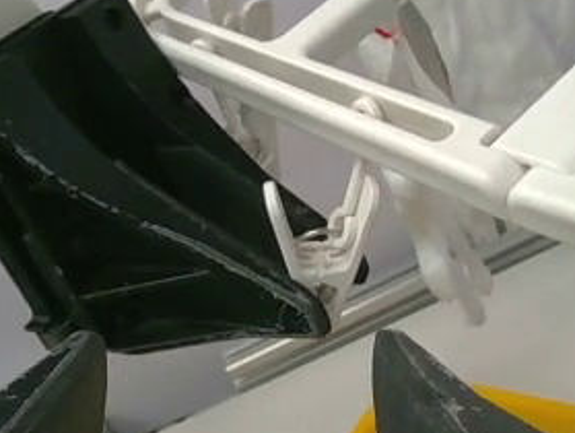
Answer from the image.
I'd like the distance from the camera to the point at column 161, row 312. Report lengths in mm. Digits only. 252
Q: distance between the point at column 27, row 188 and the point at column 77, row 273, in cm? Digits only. 3.2
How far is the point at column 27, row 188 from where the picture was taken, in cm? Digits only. 23.4
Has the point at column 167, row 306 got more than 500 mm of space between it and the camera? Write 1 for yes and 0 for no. 0
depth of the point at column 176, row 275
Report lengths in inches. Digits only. 9.4
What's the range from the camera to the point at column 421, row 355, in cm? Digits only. 12.7
